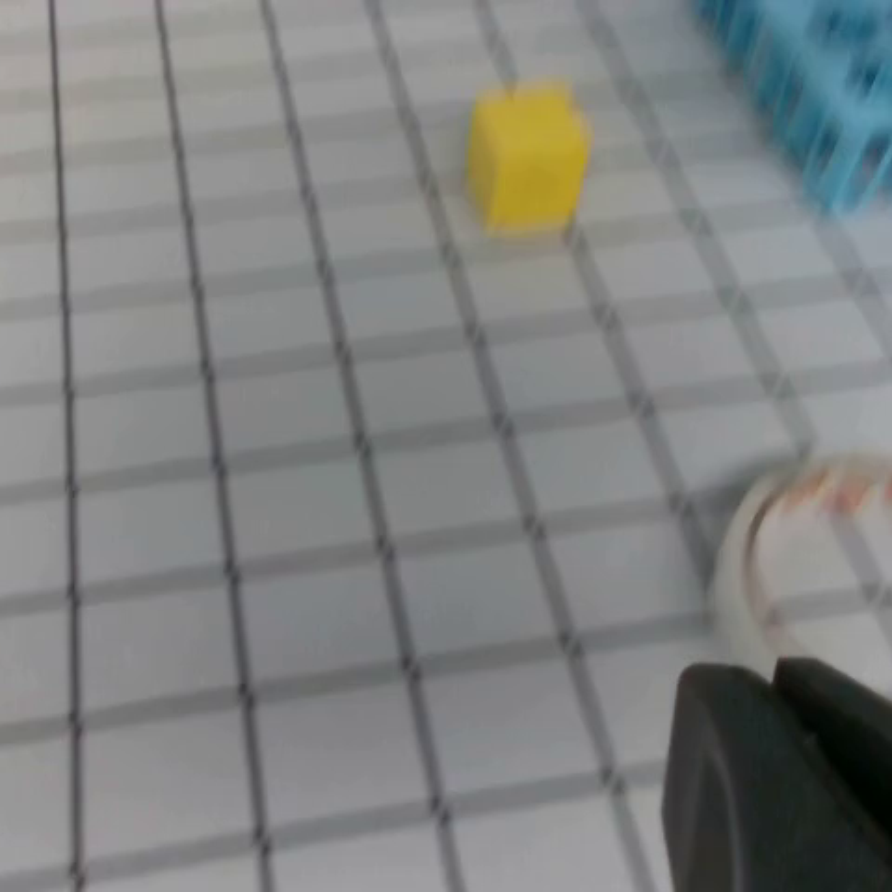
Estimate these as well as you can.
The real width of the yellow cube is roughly 5 centimetres.
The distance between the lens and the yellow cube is 42 centimetres.
